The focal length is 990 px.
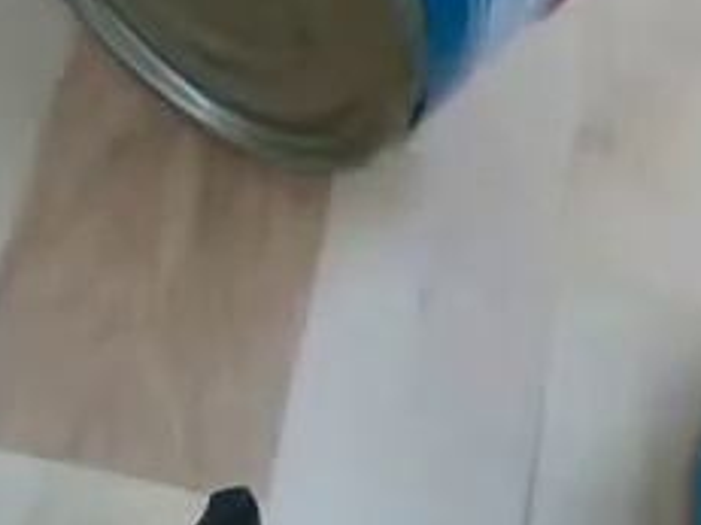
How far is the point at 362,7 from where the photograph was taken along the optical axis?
131 millimetres

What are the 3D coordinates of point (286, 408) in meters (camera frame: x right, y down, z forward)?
(-0.010, 0.023, 0.153)

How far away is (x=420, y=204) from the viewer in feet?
0.57

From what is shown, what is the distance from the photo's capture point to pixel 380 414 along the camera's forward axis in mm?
157

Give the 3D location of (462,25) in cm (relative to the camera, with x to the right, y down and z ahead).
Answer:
(1.5, -3.0, 13.0)

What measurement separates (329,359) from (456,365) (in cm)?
2.2

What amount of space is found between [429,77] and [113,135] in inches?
2.23

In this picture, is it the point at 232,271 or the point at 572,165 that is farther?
the point at 572,165

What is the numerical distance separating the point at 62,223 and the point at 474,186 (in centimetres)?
7.1

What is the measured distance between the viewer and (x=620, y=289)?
0.18 m

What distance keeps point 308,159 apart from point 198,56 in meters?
0.02

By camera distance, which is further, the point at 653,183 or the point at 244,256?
the point at 653,183

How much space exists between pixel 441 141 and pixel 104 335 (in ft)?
0.23

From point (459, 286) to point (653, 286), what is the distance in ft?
0.13

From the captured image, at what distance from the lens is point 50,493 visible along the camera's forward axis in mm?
139

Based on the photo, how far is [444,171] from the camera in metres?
0.18

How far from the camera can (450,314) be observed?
0.17 meters

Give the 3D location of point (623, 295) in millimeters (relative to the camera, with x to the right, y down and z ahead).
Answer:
(51, 6, 180)

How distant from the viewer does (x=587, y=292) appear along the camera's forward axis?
0.584 feet

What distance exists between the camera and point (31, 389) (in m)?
0.14
